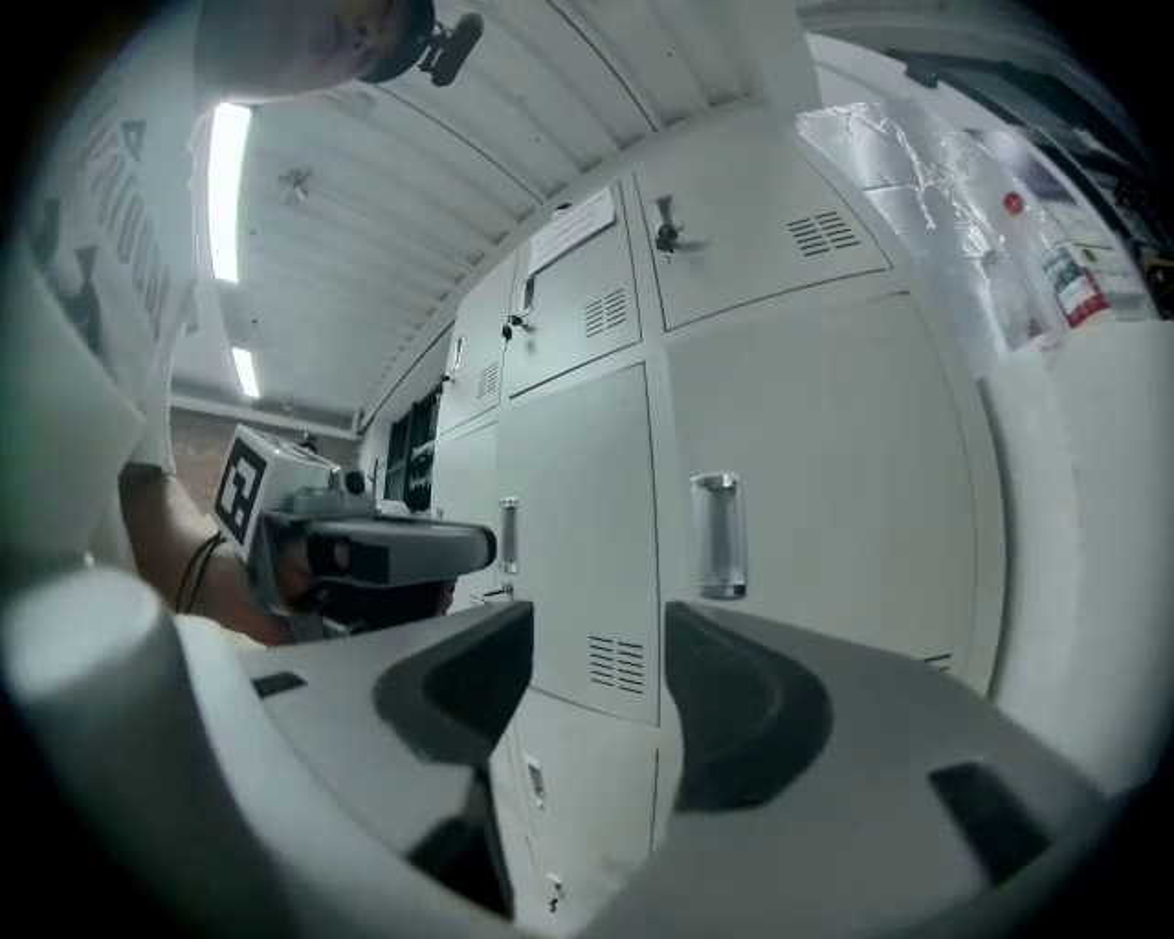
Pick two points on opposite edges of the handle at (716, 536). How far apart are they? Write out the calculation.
Physical span ≈ 4.2 cm
Opposite edges: (695, 538), (743, 535)
Span in pixels = √((743 − 695)² + (538 − 535)²) = 48 px
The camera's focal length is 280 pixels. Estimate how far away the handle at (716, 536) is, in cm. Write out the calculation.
Depth = focal length × physical span / span in pixels = 280 × 4.2 / 48 = 24.5 cm
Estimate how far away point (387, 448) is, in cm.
352.7
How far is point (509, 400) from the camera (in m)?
0.463
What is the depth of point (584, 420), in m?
0.349
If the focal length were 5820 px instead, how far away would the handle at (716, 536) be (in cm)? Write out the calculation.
Depth = focal length × physical span / span in pixels = 5820 × 4.2 / 48 = 509.2 cm
